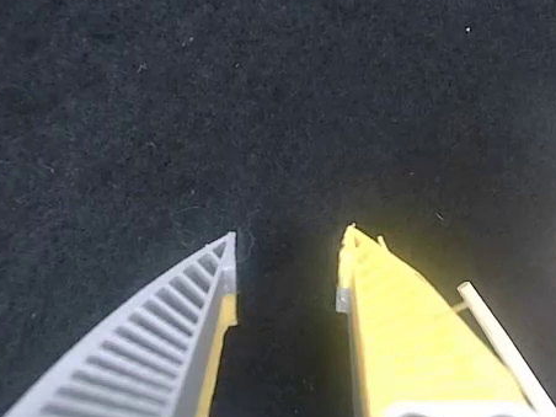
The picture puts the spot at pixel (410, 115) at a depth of 17 cm.
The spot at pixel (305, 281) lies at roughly 15 cm from the camera.
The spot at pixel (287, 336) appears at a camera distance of 15 cm.
